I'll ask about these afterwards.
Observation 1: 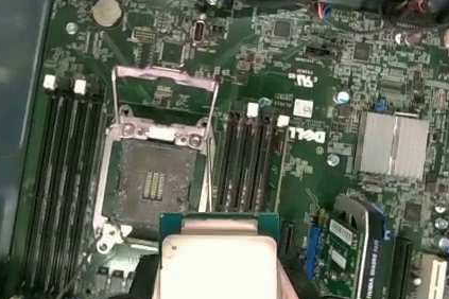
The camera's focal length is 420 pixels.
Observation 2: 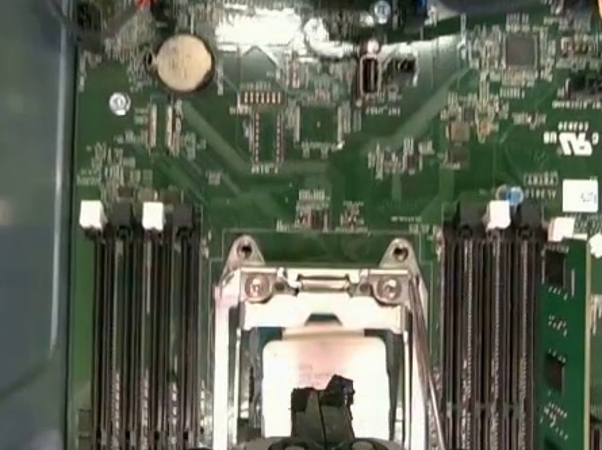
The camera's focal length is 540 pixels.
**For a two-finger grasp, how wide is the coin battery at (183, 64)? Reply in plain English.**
2.1 centimetres or so.

